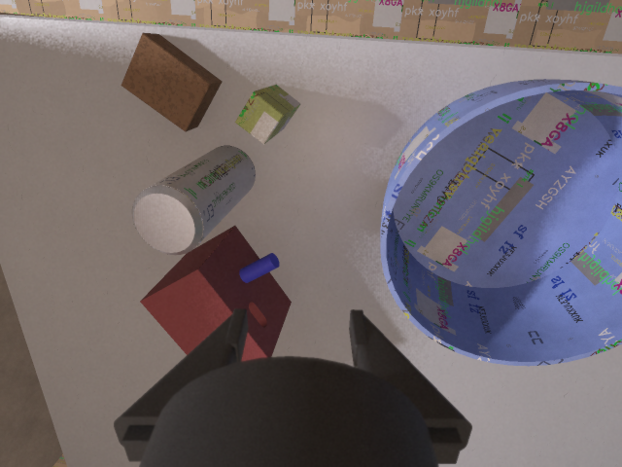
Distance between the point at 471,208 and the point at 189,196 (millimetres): 253
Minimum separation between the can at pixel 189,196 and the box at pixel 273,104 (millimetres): 41
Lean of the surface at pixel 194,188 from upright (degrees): 0
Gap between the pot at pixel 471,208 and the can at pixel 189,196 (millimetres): 123
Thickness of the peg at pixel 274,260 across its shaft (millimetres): 16
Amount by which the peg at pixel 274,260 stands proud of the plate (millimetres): 38
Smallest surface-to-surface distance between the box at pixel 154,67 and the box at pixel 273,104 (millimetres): 42
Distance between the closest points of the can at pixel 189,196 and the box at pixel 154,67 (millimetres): 25
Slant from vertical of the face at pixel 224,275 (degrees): 0
